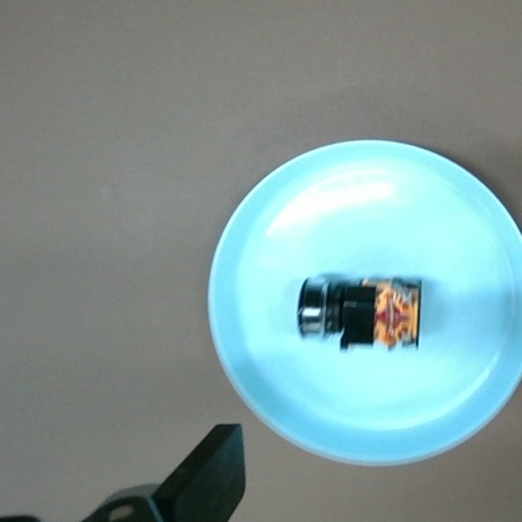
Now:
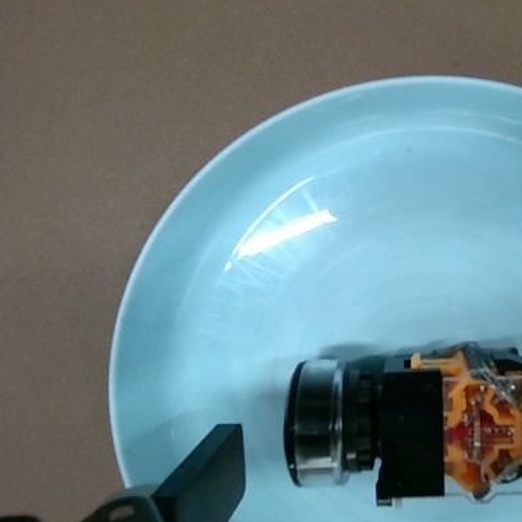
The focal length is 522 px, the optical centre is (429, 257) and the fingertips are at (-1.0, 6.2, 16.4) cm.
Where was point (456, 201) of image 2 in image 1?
[394, 204]
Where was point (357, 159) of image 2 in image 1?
[340, 179]
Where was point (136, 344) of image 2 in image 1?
[223, 266]
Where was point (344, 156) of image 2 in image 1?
[333, 177]
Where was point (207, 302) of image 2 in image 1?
[260, 246]
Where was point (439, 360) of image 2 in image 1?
[377, 282]
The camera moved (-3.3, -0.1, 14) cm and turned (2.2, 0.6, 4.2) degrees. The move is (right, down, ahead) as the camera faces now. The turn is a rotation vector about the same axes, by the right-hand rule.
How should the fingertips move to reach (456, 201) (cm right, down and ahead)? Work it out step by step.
Same point in image 1: (394, 204)
Lens distortion: small
With the camera's turn undone = (394, 204) rotated by (-2.2, -0.6, -4.2) degrees = (386, 227)
Shift in x = 386 − 456 = -70 px
Pixels from centre = 386 − 429 = -43 px
Depth = (focal length × move right − pixels from centre × move ahead) ÷ shift = (522 × (-3.3) − (-43) × 14) ÷ (-70) = (-1722.6 − (-602)) ÷ (-70) = -1120.6 ÷ (-70) = 16.0 cm
Right of the camera = (x − centre x) × depth ÷ focal length = (456 − 429) × 16.0 ÷ 522 = 0.8 cm
Down from the camera = (y − centre y) × depth ÷ focal length = (201 − 257) × 16.0 ÷ 522 = -1.7 cm
Offset = (right, down, depth) − fingertips = (0.8, -1.7, 16.0) − (-1.0, 6.2, 16.4) = (1.8, -7.9, -0.4) cm
If I closed now, would that point be between the fingertips? no
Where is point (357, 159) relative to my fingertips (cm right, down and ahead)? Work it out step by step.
Same point in image 1: (340, 179)
Lens distortion: small
With the camera's turn undone = (340, 179) rotated by (-2.2, -0.6, -4.2) degrees = (330, 206)
Shift in y = 206 − 159 = 47 px
Pixels from centre = 206 − 257 = -51 px
Depth = (focal length × move down − pixels from centre × move ahead) ÷ shift = (522 × (-0.1) − (-51) × 14) ÷ 47 = (-52.2 − (-714)) ÷ 47 = 661.8 ÷ 47 = 14.1 cm
Right of the camera = (x − centre x) × depth ÷ focal length = (357 − 429) × 14.1 ÷ 522 = -1.9 cm
Down from the camera = (y − centre y) × depth ÷ focal length = (159 − 257) × 14.1 ÷ 522 = -2.6 cm
Offset = (right, down, depth) − fingertips = (-1.9, -2.6, 14.1) − (-1.0, 6.2, 16.4) = (-0.9, -8.8, -2.3) cm
If I closed now, would that point be between the fingertips? no
